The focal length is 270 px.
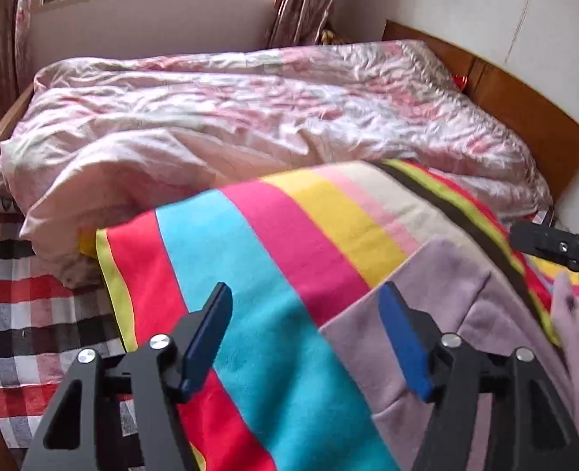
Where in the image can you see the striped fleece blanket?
[264, 282]

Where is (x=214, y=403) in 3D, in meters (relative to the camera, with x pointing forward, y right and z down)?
(0.127, -0.042, 0.093)

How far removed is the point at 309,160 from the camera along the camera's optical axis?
46.4 centimetres

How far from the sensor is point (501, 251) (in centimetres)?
21.6

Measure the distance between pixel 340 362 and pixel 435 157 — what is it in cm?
67.8

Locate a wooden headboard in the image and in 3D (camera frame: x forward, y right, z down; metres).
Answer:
(528,114), at (0.889, 1.234, -0.606)

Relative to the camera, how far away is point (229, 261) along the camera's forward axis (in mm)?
177

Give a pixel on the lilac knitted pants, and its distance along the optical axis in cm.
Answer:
(440, 296), 16.1 cm

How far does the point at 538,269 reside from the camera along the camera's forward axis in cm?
24.7

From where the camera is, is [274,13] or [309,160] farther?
[274,13]

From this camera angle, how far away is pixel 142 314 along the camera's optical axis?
18.0 centimetres

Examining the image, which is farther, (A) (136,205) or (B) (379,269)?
(A) (136,205)

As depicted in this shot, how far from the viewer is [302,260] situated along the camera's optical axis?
0.175 m

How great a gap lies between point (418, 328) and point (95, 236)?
0.377m

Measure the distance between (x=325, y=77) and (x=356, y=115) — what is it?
1.179 feet

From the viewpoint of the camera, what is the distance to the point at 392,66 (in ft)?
3.676

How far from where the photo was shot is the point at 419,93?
1073 mm

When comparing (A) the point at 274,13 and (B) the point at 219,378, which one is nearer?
(B) the point at 219,378

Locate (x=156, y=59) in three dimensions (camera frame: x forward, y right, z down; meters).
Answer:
(0.765, -0.509, -0.634)

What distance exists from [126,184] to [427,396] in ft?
1.287
